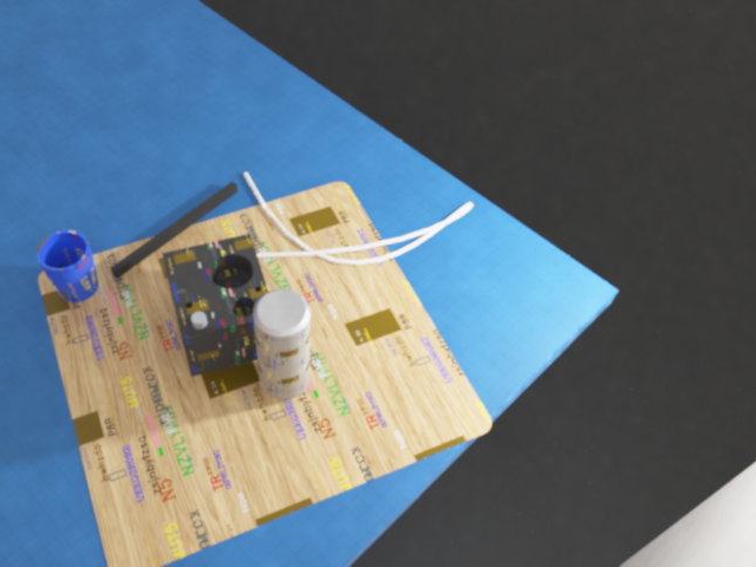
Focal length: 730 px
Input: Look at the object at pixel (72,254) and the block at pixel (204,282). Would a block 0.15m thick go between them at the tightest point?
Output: No.
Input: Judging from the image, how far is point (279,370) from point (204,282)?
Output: Approx. 0.13m.
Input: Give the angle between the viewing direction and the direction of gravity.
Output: Approx. 36°.
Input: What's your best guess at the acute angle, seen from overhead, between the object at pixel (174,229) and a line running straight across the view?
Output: Approx. 49°.
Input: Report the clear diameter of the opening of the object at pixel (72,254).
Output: Approx. 0.05m.
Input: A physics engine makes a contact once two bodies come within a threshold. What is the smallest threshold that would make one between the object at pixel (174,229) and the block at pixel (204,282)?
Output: Approx. 0.06m.
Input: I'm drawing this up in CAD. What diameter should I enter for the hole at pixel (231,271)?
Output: Approx. 0.05m.
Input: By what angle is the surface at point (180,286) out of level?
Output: Approx. 0°.
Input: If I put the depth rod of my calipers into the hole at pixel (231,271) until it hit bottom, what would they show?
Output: Approx. 0.03m.
